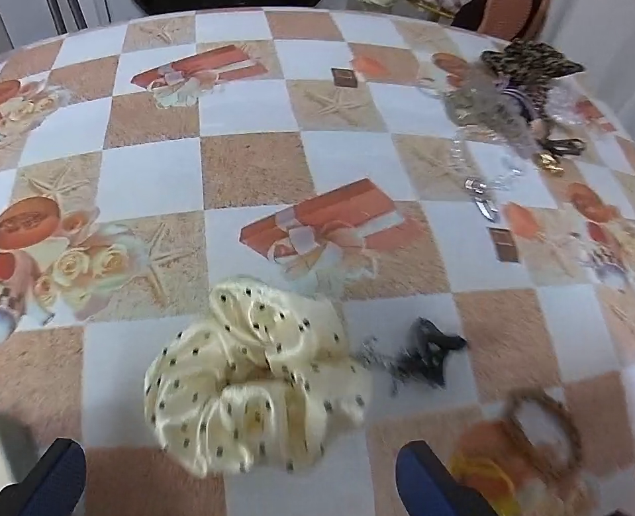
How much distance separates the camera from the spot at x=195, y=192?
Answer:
23.4 centimetres
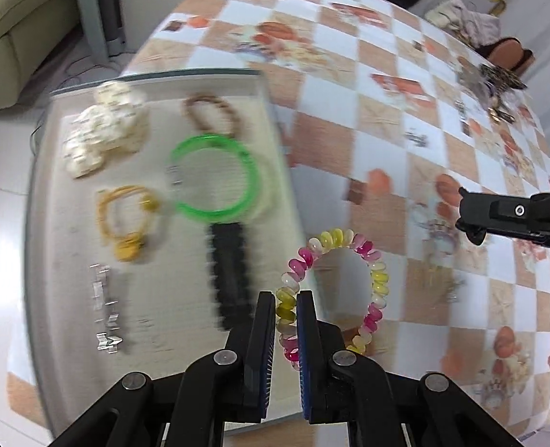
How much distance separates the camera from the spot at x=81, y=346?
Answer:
17.5 centimetres
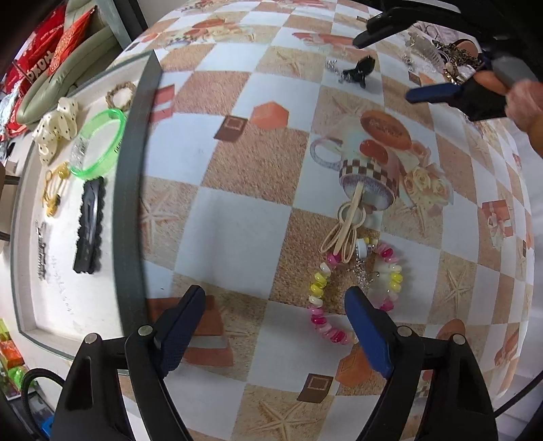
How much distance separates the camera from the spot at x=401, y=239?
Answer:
13.7 centimetres
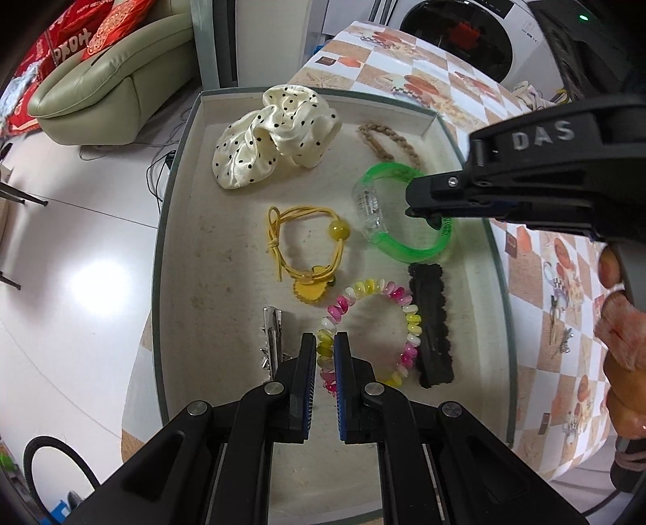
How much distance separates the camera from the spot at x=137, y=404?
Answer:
11.0 centimetres
